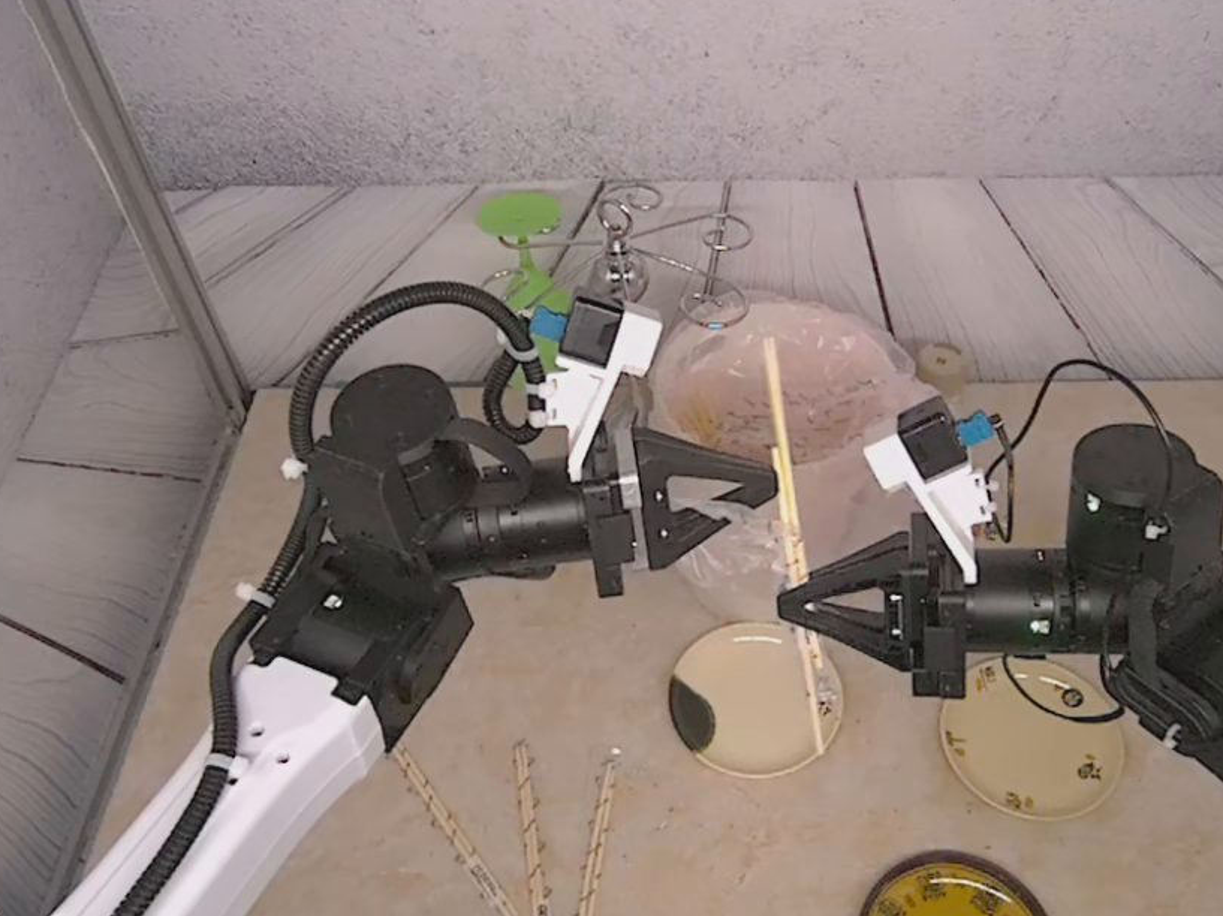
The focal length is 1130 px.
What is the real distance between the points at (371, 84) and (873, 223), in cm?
48.6
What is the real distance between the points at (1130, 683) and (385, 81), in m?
0.807
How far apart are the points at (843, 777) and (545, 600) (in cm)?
32.2
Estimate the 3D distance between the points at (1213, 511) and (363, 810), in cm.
70.5
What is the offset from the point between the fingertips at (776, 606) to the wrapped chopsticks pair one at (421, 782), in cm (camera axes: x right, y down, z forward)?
-27.6, 18.2, 30.5
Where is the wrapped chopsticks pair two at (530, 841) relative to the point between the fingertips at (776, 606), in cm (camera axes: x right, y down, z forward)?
-18.1, 22.1, 27.3
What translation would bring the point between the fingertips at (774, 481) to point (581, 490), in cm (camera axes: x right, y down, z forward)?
-9.7, 0.4, -6.1
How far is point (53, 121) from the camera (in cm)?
94.9
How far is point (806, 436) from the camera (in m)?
0.966
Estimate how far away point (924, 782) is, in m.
0.943
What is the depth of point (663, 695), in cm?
98.0
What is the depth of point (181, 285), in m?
1.135
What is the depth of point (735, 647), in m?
1.006
